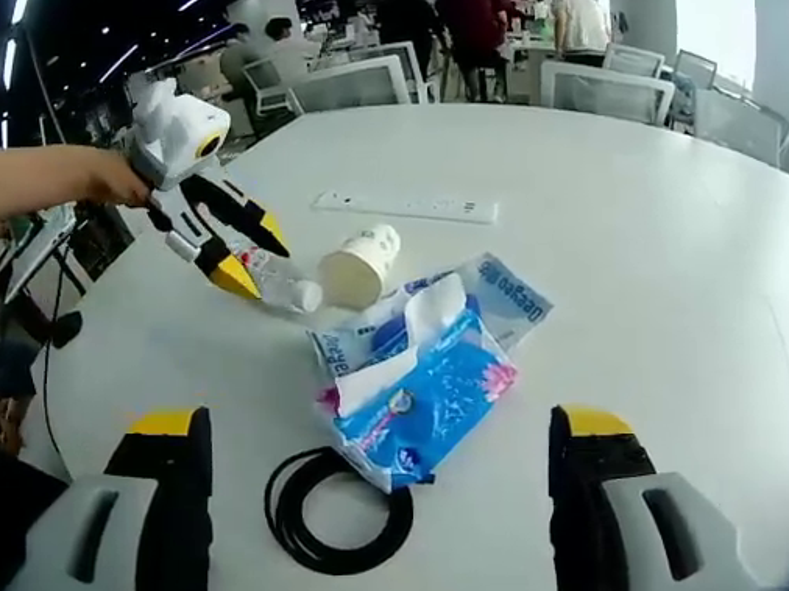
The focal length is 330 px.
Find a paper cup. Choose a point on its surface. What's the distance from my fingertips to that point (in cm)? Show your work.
Where the fingertips would meet: pixel (400, 397), depth: about 12.8 cm
Paper cup: pixel (356, 270), depth: about 34.4 cm
Ahead = object depth - fingertip depth = 34.4 - 12.8 = 21.6 cm
Right of the fingertips: about -2.9 cm
Down from the fingertips: about -4.7 cm
Distance = sqrt(ahead^2 + right^2 + down^2) = sqrt(21.6^2 + (-2.9)^2 + (-4.7)^2) = 22.3 cm
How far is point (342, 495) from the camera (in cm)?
21.5
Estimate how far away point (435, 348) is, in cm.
23.0
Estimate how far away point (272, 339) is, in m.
0.355
